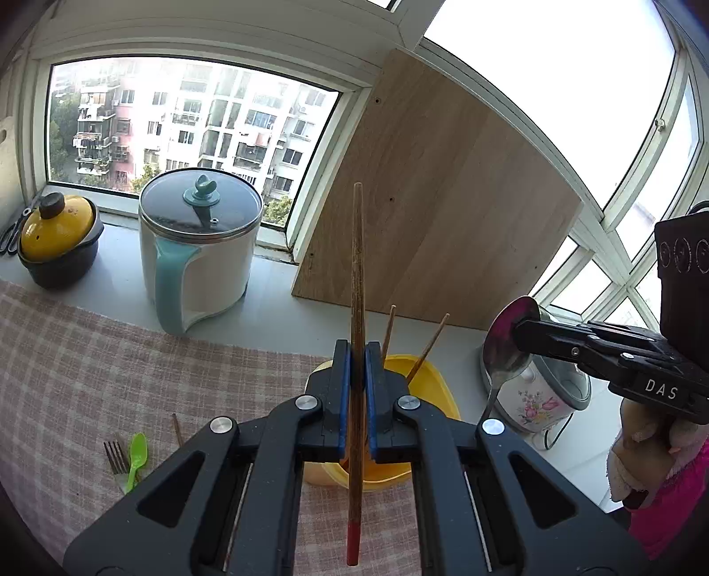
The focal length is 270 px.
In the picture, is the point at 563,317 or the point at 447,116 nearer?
the point at 447,116

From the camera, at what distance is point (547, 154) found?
1.480ft

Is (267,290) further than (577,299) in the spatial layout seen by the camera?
No

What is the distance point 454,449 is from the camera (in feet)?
0.189

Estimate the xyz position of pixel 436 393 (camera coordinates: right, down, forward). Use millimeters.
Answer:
(84, 119, 259)

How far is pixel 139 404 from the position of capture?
0.703 feet

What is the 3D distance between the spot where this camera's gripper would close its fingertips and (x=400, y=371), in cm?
16.2

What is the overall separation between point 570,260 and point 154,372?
45.03 inches

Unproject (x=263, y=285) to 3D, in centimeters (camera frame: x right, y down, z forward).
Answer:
(-15.5, 0.9, 44.1)

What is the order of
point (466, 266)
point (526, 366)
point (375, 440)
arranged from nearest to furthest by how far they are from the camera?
point (375, 440)
point (526, 366)
point (466, 266)

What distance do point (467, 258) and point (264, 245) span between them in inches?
15.19

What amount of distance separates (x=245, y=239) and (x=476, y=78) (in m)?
0.456

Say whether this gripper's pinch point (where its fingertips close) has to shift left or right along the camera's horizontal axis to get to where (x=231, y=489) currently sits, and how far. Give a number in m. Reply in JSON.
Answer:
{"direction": "left", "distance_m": 0.033}

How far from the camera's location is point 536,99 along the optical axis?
389 millimetres

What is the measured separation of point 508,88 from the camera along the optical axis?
37.4 centimetres

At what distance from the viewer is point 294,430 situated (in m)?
0.067

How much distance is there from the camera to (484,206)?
42.2 centimetres

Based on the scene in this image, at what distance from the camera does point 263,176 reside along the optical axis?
447 millimetres

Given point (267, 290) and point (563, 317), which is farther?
point (563, 317)

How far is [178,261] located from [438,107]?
37.4cm

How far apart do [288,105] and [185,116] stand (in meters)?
0.181

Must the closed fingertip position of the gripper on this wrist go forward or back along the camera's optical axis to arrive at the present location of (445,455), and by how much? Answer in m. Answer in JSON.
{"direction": "back", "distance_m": 0.075}

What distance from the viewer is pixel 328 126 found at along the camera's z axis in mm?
388

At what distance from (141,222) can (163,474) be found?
299mm

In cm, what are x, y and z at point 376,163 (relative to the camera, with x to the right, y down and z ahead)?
(2.9, -15.9, 35.0)

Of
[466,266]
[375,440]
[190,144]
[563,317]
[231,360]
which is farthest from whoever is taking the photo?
[563,317]

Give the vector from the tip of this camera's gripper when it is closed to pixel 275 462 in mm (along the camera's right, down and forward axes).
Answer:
(-19, 10, -76)
